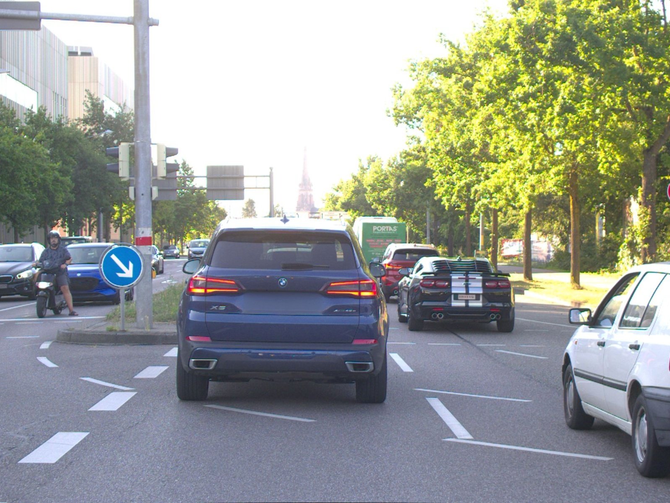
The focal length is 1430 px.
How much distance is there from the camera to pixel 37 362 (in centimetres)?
1773

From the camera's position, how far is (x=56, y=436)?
11.1 m

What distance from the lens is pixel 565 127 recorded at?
43.5 meters

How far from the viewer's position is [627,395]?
32.9 feet

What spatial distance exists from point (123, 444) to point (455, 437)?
263 cm

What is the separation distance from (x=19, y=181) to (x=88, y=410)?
6424 centimetres

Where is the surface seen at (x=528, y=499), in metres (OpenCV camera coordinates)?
(1.17, 1.50, 8.75)

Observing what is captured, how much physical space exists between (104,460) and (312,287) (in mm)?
2926

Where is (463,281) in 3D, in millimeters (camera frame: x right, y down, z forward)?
(2201, 501, 24651)

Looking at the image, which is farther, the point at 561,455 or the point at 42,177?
the point at 42,177

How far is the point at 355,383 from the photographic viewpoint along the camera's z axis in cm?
1229

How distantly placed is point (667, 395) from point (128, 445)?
409 cm

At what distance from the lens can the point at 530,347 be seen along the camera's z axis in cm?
2240

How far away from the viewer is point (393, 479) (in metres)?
9.38

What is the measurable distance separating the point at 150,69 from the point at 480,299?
6824mm

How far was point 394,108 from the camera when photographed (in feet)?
221

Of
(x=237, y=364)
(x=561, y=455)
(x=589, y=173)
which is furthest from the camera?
(x=589, y=173)

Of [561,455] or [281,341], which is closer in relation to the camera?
[561,455]

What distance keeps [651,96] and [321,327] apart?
25.2 meters

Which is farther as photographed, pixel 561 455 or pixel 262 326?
pixel 262 326

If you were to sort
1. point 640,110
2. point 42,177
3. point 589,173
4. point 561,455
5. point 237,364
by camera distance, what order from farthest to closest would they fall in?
point 42,177 → point 589,173 → point 640,110 → point 237,364 → point 561,455

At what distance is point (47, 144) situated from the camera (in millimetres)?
77023

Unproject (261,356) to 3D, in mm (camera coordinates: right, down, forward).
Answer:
(-631, 883, 12219)
